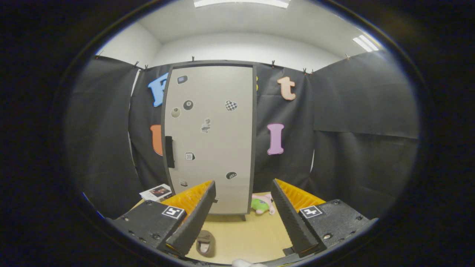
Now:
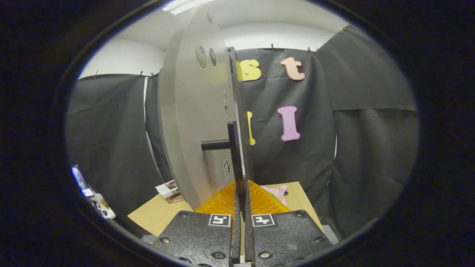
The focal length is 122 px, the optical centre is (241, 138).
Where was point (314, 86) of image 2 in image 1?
[301, 107]
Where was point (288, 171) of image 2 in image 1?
[268, 182]
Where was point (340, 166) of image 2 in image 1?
[315, 178]
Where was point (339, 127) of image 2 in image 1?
[318, 145]
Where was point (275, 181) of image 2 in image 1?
[258, 190]
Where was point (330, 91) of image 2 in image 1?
[315, 113]
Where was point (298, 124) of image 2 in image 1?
[283, 140]
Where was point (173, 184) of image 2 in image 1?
[159, 191]
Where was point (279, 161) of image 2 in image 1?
[261, 172]
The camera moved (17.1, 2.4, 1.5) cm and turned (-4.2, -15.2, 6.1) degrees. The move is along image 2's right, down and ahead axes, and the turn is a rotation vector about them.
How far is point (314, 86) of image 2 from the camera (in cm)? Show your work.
Match in image 1: (301, 107)
Lens distortion: too large to triangulate
Depth by eye ≈ 82.1 cm
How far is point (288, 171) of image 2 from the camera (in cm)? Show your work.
Match in image 1: (268, 182)
Lens distortion: too large to triangulate
Depth by eye ≈ 100.4 cm
